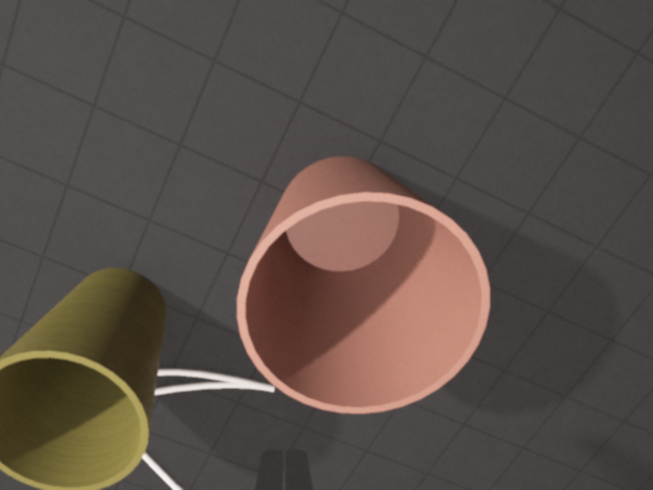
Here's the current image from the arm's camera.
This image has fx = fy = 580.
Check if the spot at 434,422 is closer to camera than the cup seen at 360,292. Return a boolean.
False
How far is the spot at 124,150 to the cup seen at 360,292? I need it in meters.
0.13 m.
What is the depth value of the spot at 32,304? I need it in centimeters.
31 cm.
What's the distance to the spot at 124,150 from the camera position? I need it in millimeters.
279 mm.
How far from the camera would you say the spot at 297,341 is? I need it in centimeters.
25 cm.
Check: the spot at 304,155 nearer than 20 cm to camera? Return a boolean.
False
